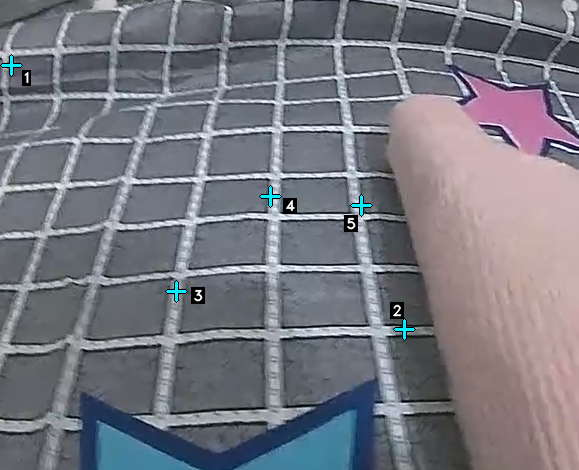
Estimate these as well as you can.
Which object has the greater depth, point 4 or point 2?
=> Point 4
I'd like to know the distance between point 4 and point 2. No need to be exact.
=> 4 in
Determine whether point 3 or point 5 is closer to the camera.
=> Point 3
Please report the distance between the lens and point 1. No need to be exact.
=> 14 in
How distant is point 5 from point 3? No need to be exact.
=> 4 in
